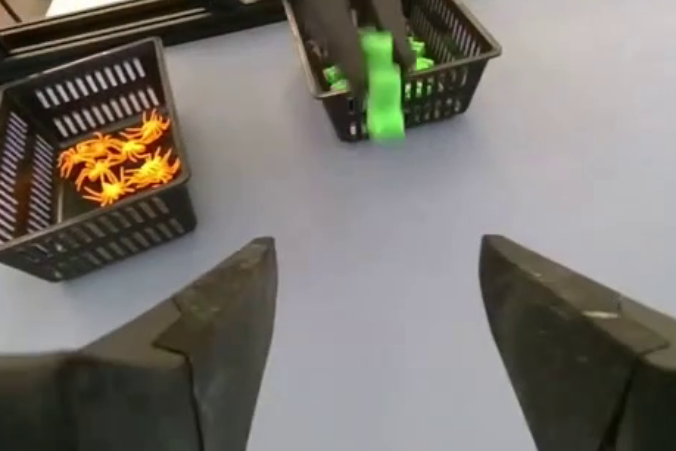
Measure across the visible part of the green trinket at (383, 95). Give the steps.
Physical span ≈ 3.6 cm
Edge pixels: (379, 32), (386, 139)
Apparent span = sqrt((386 - 379)^2 + (139 - 32)^2) = 107 px
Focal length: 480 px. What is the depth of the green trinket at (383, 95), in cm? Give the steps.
Distance = focal length * physical span / apparent span = 480 * 3.6 / 107 = 16.1 cm
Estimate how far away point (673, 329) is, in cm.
6.4
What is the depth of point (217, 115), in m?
0.354
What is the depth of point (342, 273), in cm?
25.0
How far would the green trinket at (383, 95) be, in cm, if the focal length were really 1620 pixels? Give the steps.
Distance = focal length * physical span / apparent span = 1620 * 3.6 / 107 = 54.5 cm
